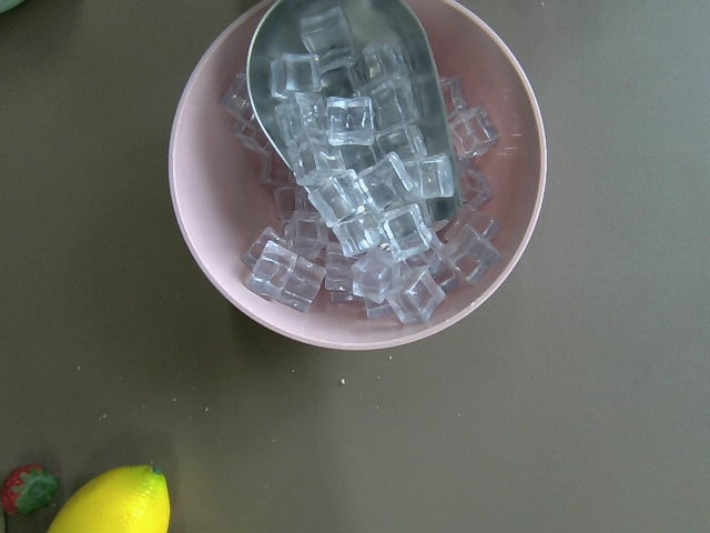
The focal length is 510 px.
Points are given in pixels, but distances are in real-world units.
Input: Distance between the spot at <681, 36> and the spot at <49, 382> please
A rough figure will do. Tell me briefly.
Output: My estimate is 52 cm.
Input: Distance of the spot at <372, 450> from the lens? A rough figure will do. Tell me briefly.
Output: About 36 cm.
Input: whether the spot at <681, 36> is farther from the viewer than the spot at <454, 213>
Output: Yes
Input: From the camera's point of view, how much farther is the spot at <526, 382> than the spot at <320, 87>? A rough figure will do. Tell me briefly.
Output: It's 7 cm farther away.
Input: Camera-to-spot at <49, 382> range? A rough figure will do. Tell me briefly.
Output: Looks like 37 cm.
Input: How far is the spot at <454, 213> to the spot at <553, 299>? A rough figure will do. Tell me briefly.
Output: Close to 12 cm.
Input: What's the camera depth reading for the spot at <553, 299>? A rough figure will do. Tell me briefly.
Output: Somewhere near 36 cm.
